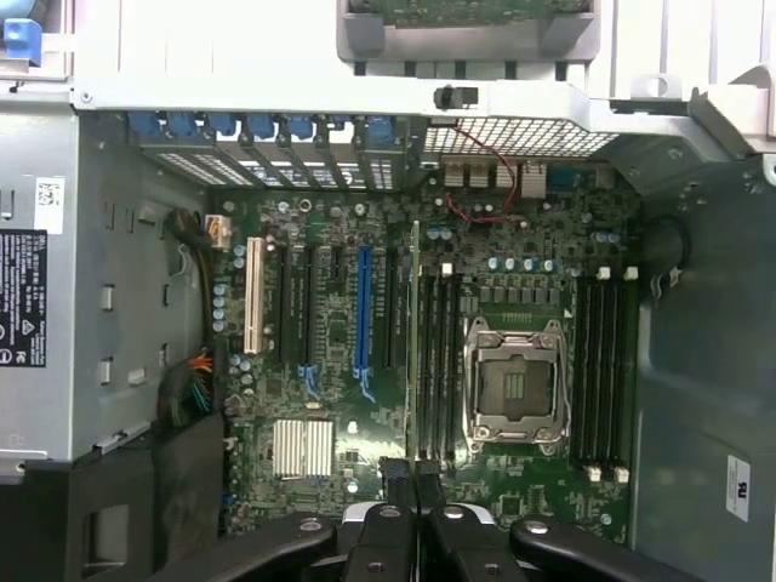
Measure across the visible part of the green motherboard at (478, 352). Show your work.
True size ≈ 30.9 cm
Endpoints: (227, 349), (635, 354)
Size in the image = √((635 − 227)² + (354 − 349)²) = 408 px
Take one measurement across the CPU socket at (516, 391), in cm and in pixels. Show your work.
True size ≈ 8.3 cm
Endpoints: (516, 331), (516, 441)
Size in the image = 441 − 331 = 110 px
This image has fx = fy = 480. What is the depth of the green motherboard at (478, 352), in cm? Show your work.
Distance = focal length × true size / size in the image = 480 × 30.9 / 408 = 36.4 cm
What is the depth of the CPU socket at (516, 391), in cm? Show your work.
Distance = focal length × true size / size in the image = 480 × 8.3 / 110 = 36.2 cm
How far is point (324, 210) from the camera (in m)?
0.363
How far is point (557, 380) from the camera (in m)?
0.355
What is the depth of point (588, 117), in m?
0.221
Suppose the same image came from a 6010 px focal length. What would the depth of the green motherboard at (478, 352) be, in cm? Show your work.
Distance = focal length × true size / size in the image = 6010 × 30.9 / 408 = 455.2 cm
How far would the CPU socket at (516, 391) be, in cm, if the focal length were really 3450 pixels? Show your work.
Distance = focal length × true size / size in the image = 3450 × 8.3 / 110 = 260.3 cm
